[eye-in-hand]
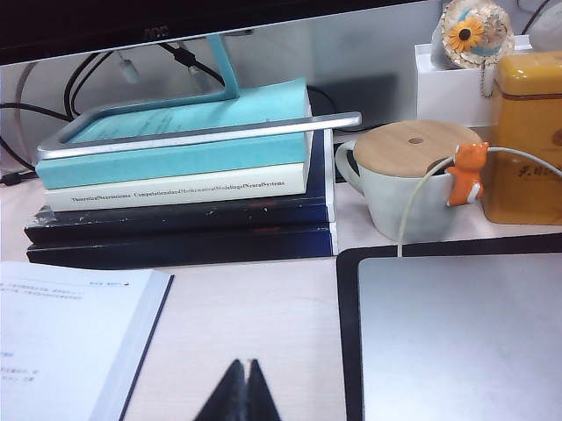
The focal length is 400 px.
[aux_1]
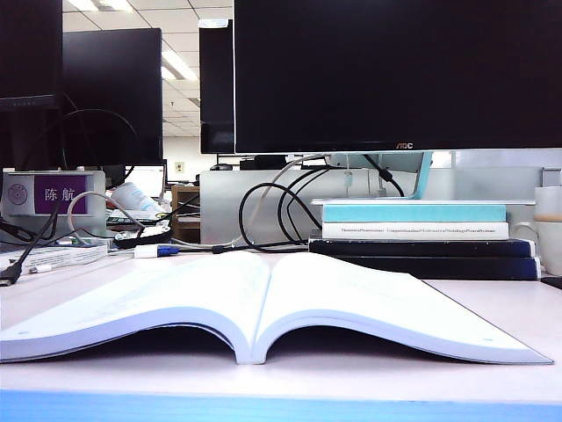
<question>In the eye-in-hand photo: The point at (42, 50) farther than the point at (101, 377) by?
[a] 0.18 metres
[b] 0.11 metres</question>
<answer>b</answer>
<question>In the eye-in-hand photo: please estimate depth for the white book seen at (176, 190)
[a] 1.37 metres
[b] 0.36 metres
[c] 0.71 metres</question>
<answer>b</answer>
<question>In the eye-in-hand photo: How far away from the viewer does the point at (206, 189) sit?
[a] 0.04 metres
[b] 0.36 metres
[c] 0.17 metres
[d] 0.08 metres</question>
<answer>b</answer>
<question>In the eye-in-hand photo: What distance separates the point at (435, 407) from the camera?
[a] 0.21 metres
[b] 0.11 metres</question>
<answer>a</answer>
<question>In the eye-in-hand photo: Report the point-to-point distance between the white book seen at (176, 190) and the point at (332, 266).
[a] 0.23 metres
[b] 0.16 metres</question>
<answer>b</answer>
